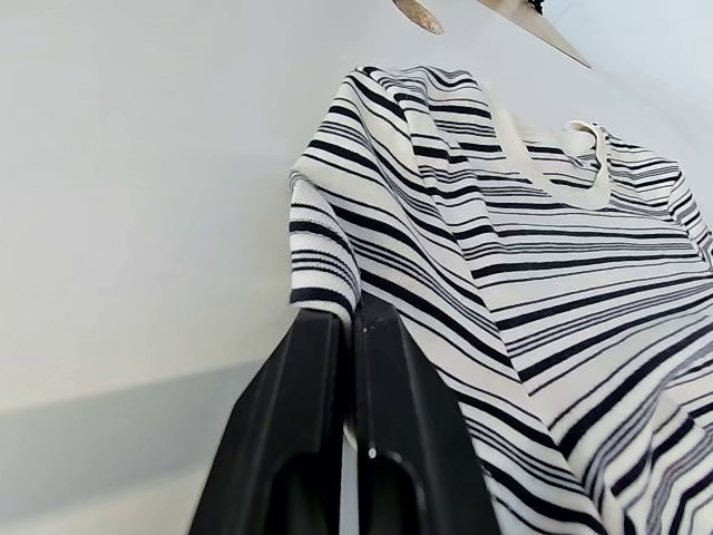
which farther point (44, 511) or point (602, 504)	point (602, 504)
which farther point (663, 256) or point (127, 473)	point (663, 256)
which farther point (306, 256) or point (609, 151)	point (609, 151)
